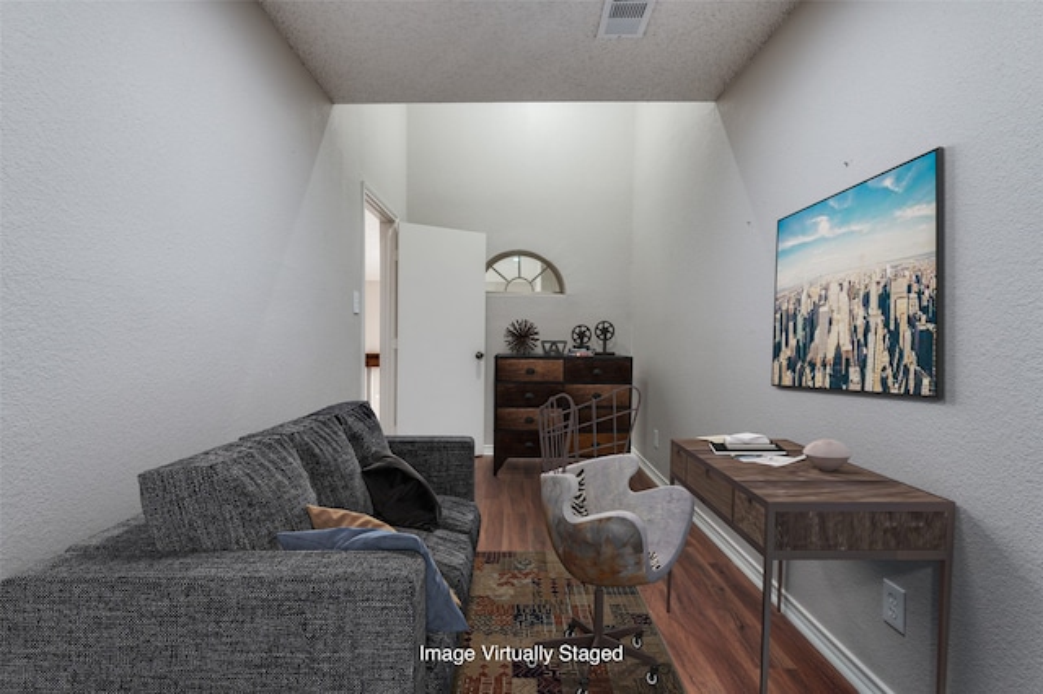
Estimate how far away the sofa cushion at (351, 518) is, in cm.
160.3
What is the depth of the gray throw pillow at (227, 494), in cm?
131.1
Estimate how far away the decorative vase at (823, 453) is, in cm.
179.0
